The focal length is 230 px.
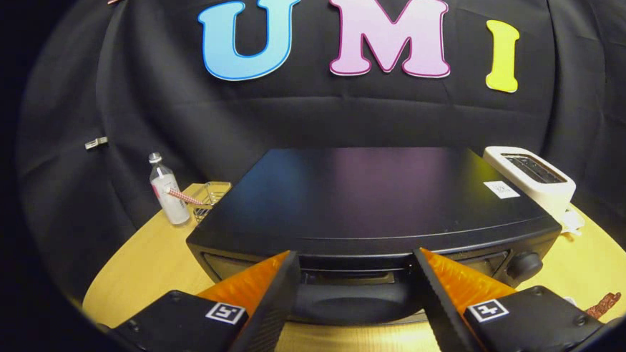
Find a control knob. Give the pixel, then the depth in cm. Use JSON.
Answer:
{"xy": [524, 265], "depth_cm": 12.6}

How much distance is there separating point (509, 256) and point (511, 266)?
0.075 feet

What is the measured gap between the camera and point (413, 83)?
0.573 m

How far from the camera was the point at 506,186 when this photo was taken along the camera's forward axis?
0.187 meters

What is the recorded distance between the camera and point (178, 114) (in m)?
0.633

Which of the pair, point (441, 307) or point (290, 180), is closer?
point (441, 307)

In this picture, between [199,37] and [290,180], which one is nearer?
[290,180]

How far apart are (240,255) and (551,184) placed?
41.7cm

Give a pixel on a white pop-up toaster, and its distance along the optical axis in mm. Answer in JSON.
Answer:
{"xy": [532, 174], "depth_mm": 257}

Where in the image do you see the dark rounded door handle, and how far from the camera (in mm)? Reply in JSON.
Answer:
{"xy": [355, 302], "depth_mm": 120}

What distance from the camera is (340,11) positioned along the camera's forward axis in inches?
19.36

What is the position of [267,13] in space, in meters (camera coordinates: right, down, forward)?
(-0.158, -0.521, 0.509)

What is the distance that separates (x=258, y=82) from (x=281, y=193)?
515 mm

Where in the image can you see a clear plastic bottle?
(163, 187)

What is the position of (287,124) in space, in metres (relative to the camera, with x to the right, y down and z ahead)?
(-0.077, -0.168, 0.657)

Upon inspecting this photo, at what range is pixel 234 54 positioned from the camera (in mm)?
572

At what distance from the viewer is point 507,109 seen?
56.2 centimetres

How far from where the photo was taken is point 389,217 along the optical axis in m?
0.176

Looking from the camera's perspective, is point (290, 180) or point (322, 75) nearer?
point (290, 180)

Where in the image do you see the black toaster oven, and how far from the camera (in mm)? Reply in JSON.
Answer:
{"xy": [362, 194], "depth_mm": 211}

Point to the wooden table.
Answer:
[133, 266]

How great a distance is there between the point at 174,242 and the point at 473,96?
923 millimetres

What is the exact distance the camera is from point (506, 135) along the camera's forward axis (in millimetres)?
604
